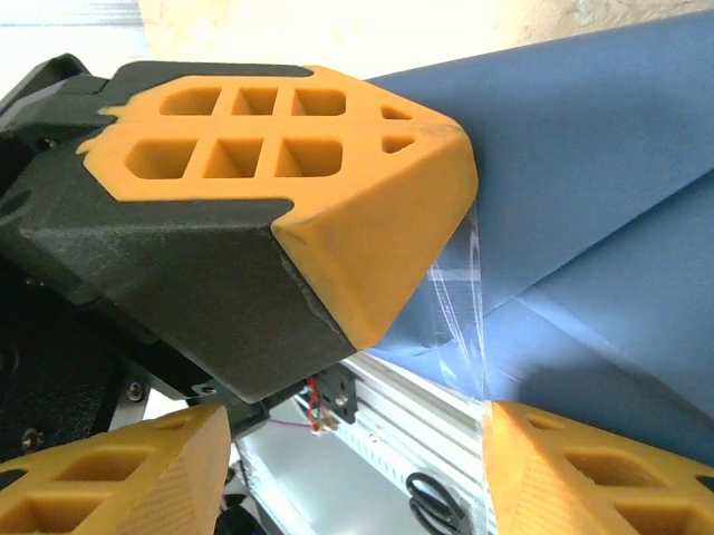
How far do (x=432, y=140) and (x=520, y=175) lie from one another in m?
0.017

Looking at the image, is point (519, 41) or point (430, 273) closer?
point (430, 273)

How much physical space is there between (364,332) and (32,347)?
56 millimetres

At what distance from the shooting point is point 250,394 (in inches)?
3.67

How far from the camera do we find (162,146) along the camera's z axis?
0.072 meters

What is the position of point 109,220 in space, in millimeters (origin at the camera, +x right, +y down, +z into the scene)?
(-33, -6, 59)

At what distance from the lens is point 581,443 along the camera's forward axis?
0.073 meters

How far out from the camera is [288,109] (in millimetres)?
80

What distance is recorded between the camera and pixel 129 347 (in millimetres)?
91

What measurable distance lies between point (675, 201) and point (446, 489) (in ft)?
1.283

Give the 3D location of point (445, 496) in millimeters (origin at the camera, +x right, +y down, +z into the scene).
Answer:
(81, 205, 386)

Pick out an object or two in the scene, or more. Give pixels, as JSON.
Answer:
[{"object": "clear tape strip", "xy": [463, 291]}]

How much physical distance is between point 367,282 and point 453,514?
390 millimetres

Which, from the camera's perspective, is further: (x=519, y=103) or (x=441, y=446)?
(x=441, y=446)

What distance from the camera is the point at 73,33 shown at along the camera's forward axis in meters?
0.558

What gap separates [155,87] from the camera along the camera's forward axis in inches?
3.33

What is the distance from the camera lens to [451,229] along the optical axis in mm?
82

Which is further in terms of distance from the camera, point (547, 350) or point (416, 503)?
point (416, 503)
